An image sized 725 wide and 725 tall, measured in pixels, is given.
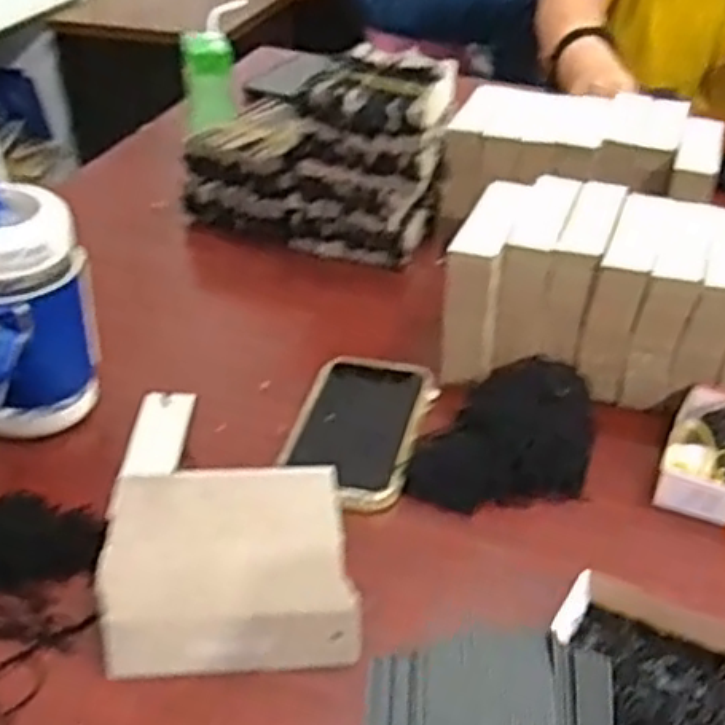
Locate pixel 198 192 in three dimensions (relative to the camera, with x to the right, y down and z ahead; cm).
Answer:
(-15.1, -15.1, 91.2)

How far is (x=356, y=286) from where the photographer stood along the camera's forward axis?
0.848m

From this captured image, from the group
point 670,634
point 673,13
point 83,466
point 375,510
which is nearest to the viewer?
point 670,634

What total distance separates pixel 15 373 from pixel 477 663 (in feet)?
1.320

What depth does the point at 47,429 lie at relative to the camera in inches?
25.15

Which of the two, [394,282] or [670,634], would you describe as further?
[394,282]

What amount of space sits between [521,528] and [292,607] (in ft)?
0.540

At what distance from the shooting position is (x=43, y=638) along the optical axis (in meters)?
0.490

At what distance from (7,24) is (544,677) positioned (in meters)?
2.273

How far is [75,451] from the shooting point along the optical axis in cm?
64.6

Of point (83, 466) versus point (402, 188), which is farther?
point (402, 188)

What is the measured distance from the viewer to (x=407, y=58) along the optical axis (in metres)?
0.862

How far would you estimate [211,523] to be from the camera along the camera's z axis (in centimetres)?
51.9

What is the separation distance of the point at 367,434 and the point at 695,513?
236 mm

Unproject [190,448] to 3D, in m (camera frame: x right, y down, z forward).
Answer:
(-0.115, 0.061, 0.634)

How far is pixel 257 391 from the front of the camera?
699 millimetres

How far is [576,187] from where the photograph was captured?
2.438 feet

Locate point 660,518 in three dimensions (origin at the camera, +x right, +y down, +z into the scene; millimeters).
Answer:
(189, 99, 572)

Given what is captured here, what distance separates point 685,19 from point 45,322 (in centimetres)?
108.8

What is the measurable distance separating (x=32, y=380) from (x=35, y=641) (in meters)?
0.178

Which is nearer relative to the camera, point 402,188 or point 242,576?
point 242,576

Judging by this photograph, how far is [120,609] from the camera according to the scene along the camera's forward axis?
18.46 inches

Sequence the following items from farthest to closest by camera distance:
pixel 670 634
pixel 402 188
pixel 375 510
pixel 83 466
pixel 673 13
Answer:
pixel 673 13 > pixel 402 188 > pixel 83 466 > pixel 375 510 > pixel 670 634
